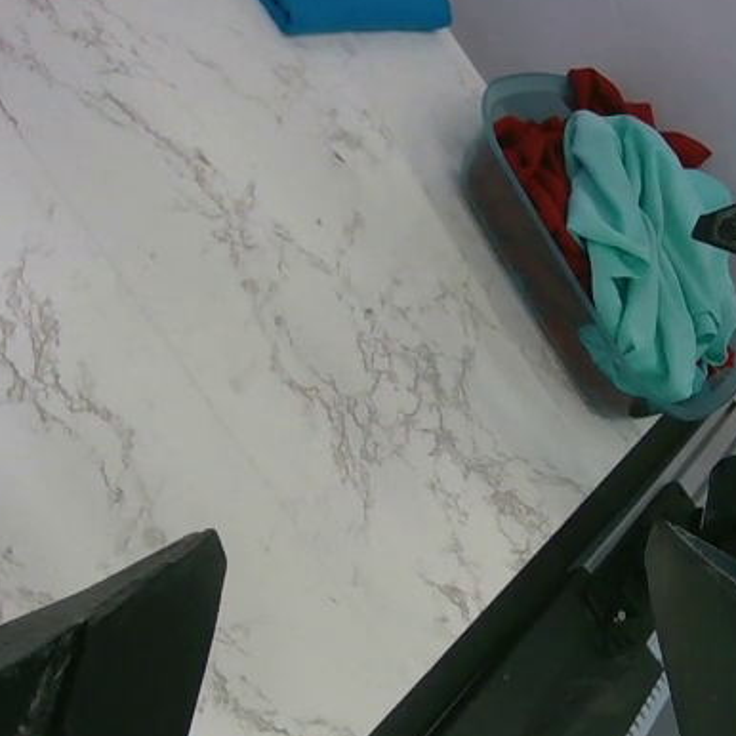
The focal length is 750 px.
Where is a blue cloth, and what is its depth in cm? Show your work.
Location: (666, 302)
Endpoints: (638, 121), (671, 401)
Apparent size = sqrt((671 - 638)^2 + (401 - 121)^2) = 282 px
Actual size: about 25.6 cm
Depth = focal length * actual size / apparent size = 750 * 25.6 / 282 = 68.1 cm
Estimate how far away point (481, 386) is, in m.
0.625
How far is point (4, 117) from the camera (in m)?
0.456
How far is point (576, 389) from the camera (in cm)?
70.1
